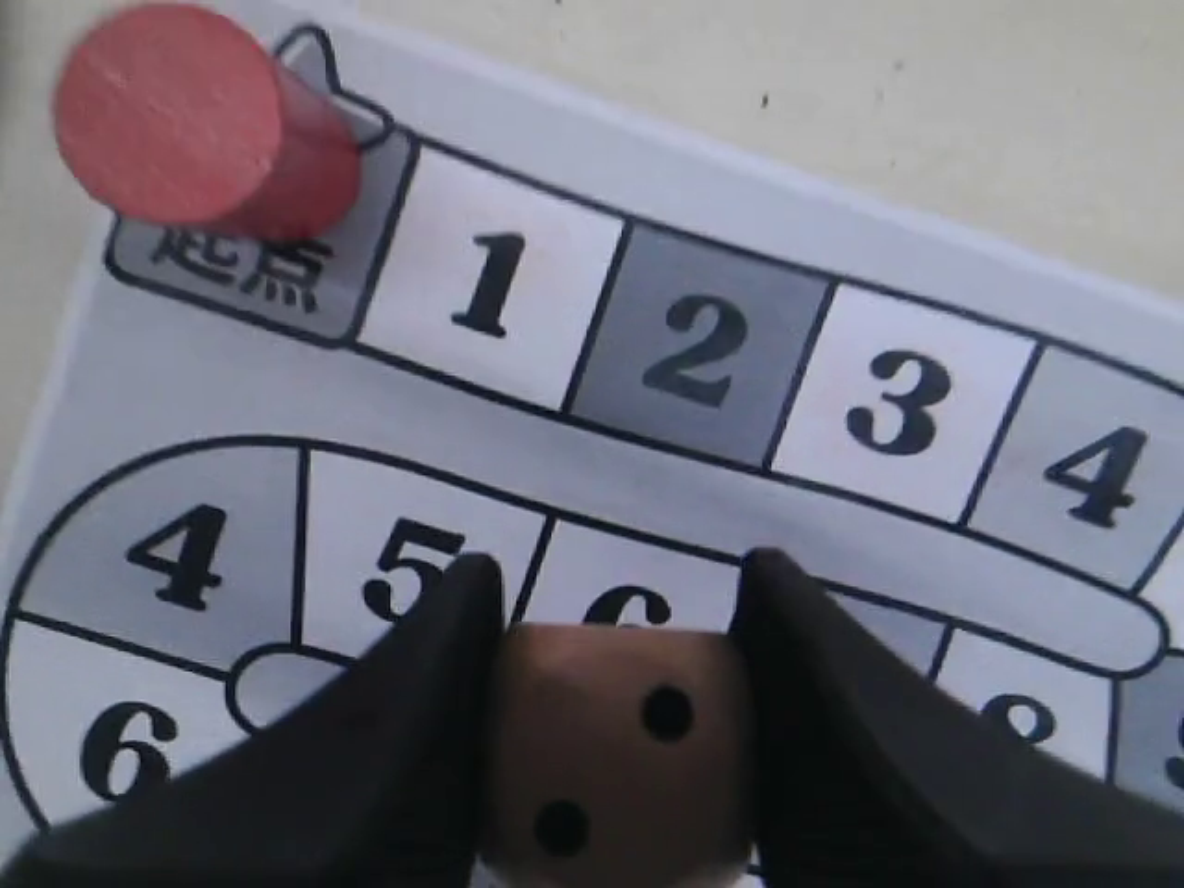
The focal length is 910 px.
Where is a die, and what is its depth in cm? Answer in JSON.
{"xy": [618, 742], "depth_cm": 10.2}
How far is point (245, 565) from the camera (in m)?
0.195
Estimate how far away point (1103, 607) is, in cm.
20.5
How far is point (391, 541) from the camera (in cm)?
19.6
